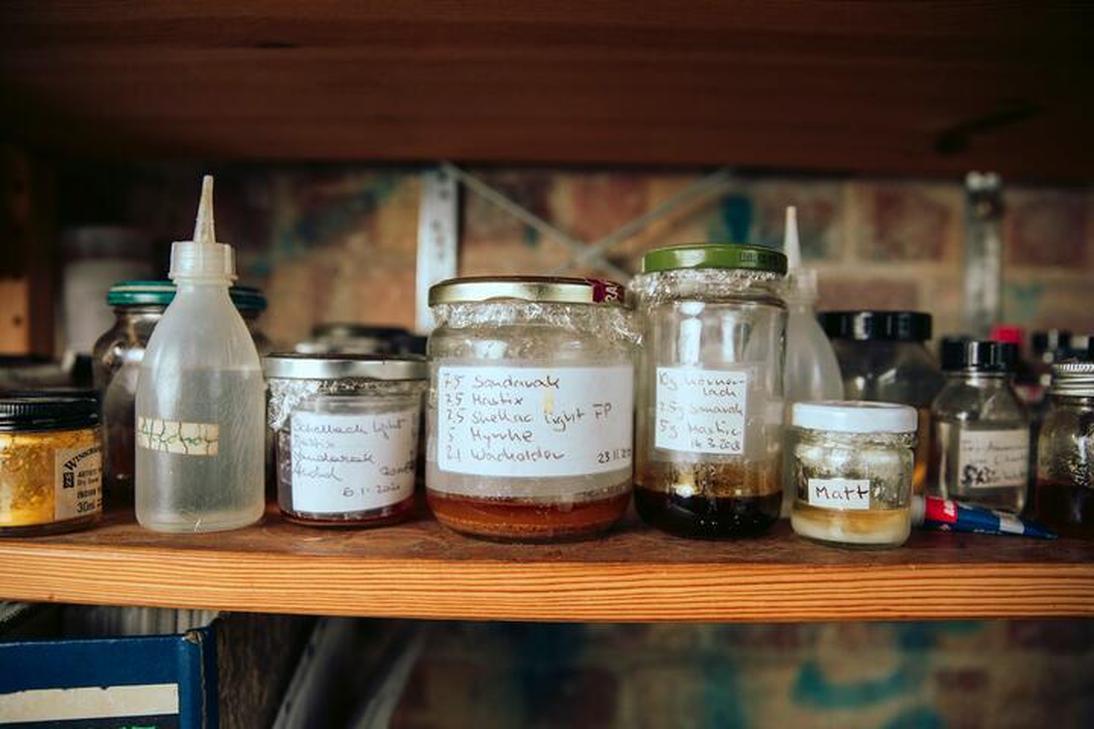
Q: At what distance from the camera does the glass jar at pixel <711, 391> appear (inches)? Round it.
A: 12 in
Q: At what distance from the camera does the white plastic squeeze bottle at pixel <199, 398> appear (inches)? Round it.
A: 12 in
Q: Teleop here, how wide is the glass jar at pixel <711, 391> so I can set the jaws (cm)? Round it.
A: 6 cm
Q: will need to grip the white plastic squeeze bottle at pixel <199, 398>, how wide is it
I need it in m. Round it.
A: 0.05 m
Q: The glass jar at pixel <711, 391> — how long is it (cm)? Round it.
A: 12 cm
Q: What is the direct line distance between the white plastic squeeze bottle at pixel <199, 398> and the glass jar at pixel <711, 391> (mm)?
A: 199 mm
